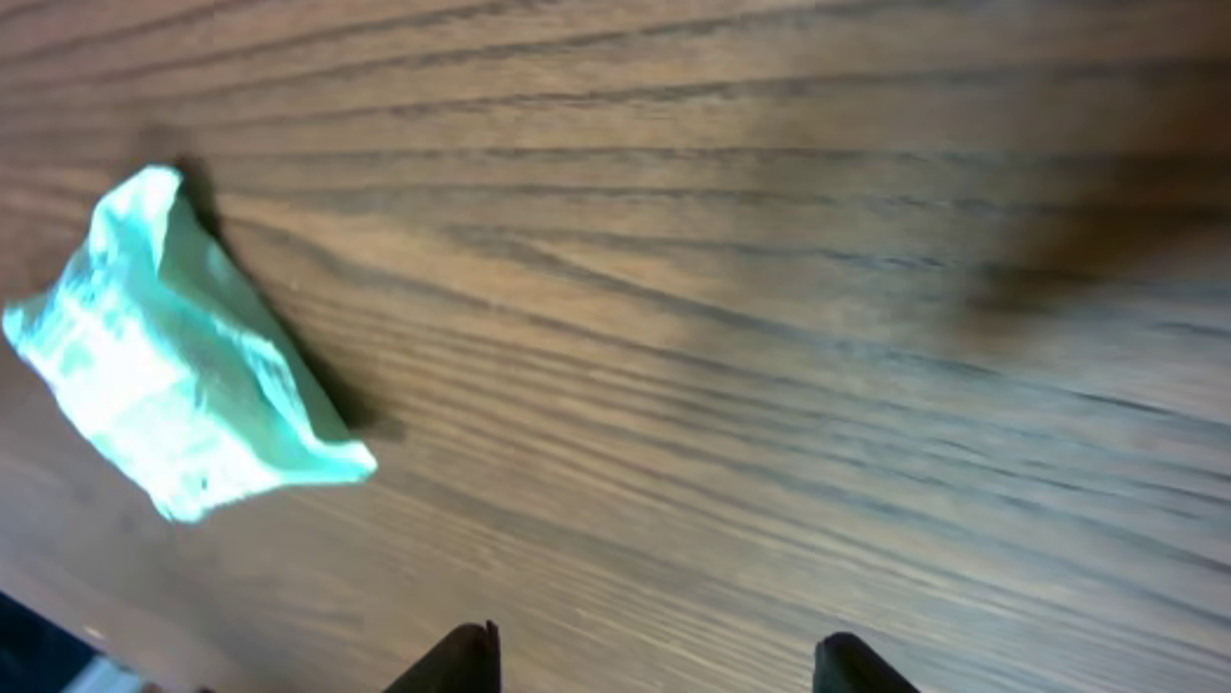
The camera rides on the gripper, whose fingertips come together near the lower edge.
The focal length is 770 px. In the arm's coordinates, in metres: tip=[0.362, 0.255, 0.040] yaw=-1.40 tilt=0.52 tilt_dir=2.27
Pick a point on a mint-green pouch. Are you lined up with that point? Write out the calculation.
Mint-green pouch: at (151, 337)
Where the gripper would land: (784, 436)
Offset right in the image ≈ -0.137 m
Offset up in the image ≈ -0.009 m (measured in the arm's xy plane; from this camera angle, the point appears above the landing spot)
Image right, in the arm's axes = (cos(yaw), sin(yaw)) = (cos(-1.40), sin(-1.40)) = (0.170, -0.985)
Image up, in the arm's axes = (-sin(yaw), cos(yaw)) = (0.985, 0.170)
Move = offset right * image right + offset up * image up = -0.137 * (0.170, -0.985) + (-0.009) * (0.985, 0.170) = (-0.032, 0.133) m
Goal = tip + move = (0.362, 0.255) + (-0.032, 0.133) = (0.330, 0.388) m
Distance to move = sqrt((-0.032)^2 + 0.133^2) = 0.137 m
Lined up (within 0.02 m)? 0.137 >= 0.02, so no
